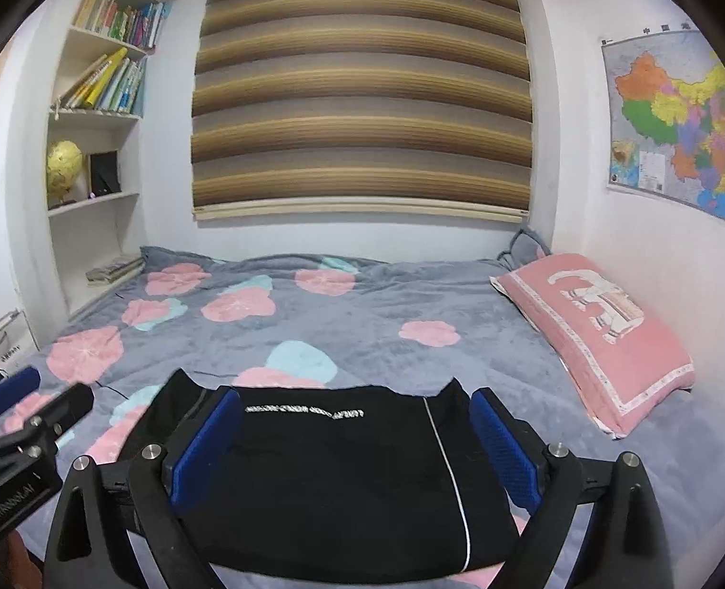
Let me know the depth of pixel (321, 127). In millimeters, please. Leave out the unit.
937
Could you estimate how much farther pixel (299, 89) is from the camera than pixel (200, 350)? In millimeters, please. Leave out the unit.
234
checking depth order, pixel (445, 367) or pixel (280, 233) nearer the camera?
pixel (445, 367)
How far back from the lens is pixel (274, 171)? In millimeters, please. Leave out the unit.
997
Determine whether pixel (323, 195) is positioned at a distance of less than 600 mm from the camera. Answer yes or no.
no
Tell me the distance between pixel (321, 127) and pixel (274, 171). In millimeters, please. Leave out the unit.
243
